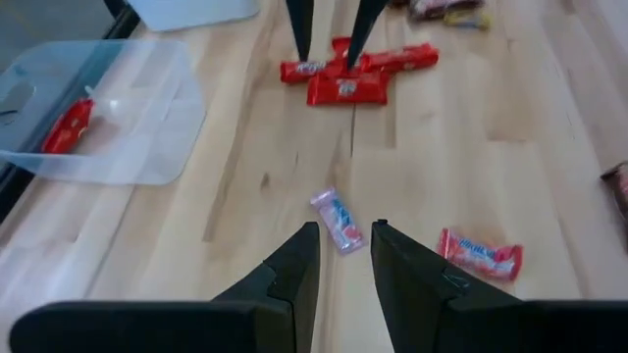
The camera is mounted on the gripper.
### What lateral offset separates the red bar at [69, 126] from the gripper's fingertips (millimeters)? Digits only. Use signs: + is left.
299

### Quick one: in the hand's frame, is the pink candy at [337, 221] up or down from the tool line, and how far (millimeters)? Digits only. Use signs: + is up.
-74

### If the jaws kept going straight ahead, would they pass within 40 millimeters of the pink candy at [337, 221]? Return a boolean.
false

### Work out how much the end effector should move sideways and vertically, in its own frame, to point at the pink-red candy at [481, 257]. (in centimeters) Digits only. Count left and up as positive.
-11.5, -8.3

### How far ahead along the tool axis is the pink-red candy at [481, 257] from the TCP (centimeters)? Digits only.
11.0

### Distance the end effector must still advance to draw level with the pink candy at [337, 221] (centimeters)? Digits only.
15.4

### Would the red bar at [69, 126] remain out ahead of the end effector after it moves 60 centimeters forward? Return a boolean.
false

